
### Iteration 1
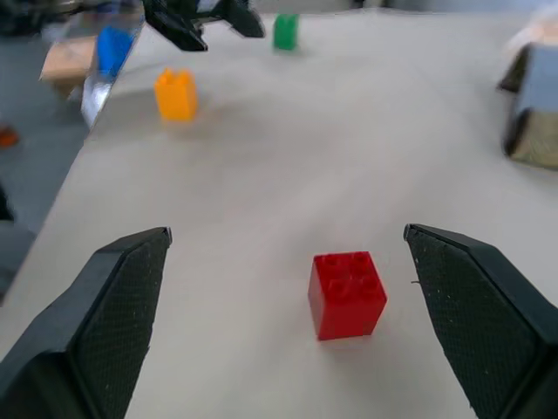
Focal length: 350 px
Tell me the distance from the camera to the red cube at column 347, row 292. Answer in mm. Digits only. 169
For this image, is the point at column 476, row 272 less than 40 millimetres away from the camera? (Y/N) N
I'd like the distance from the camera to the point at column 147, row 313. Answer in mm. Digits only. 83
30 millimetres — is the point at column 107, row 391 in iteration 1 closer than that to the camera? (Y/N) N
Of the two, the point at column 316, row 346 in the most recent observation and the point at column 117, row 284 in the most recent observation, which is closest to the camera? point at column 117, row 284 in the most recent observation

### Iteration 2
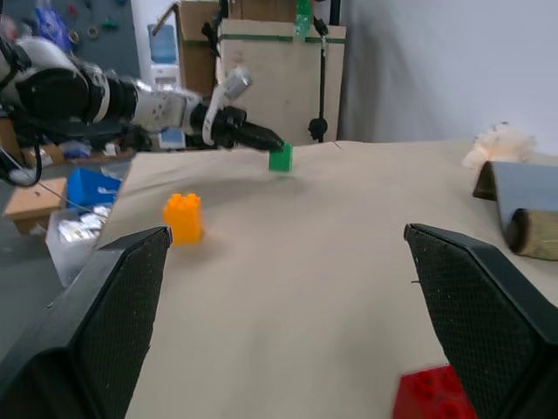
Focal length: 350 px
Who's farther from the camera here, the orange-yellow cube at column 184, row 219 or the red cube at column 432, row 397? orange-yellow cube
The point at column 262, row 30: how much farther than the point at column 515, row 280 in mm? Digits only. 956
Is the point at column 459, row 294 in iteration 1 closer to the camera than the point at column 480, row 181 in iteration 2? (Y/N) Y
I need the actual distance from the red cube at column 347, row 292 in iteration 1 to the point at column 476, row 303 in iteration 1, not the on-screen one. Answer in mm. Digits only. 101
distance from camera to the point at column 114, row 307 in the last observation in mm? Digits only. 66
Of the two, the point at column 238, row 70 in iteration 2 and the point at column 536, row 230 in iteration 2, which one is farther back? point at column 238, row 70 in iteration 2
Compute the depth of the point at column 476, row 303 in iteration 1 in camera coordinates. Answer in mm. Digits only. 70
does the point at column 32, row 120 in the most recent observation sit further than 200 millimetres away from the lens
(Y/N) Y
